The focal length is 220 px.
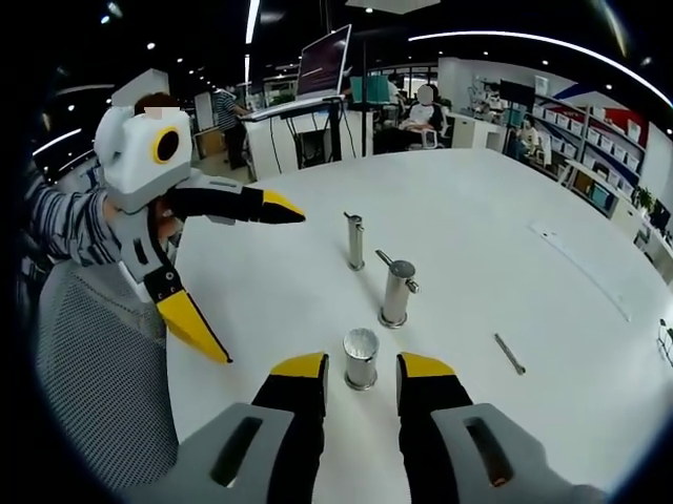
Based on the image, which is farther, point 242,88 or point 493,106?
point 242,88

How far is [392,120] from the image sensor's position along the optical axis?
209.8 cm

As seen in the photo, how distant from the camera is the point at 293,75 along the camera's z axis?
3.818m

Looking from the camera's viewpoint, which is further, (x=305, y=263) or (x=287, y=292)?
(x=305, y=263)

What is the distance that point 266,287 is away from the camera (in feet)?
0.760

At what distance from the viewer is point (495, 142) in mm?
2697

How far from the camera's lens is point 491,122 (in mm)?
2860

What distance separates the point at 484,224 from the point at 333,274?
260 mm

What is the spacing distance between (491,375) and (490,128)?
3758 mm

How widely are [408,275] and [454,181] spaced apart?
1.341 feet

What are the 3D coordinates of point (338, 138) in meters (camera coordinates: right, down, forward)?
(-0.043, -0.446, 0.752)

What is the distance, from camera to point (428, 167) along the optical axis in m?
0.519

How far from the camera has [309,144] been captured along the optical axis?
2.124m

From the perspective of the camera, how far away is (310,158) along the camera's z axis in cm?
224.1

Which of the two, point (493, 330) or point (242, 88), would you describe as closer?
point (493, 330)

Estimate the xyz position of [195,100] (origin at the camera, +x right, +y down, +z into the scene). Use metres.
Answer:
(-3.603, -3.653, 3.236)

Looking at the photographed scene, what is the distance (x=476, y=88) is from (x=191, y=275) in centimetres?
599.5

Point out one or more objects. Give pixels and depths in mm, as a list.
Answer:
- bare metal pin (360, 352): 111 mm
